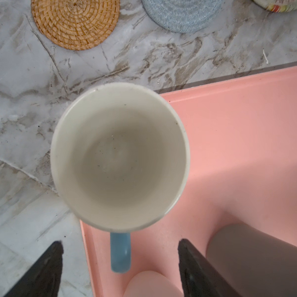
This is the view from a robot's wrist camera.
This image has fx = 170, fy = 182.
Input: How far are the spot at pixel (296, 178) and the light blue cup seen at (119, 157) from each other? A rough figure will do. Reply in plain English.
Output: 23 centimetres
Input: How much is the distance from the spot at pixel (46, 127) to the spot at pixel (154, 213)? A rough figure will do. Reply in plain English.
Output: That's roughly 16 centimetres.
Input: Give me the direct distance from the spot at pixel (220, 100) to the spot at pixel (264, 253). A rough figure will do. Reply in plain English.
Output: Straight line: 16 centimetres.
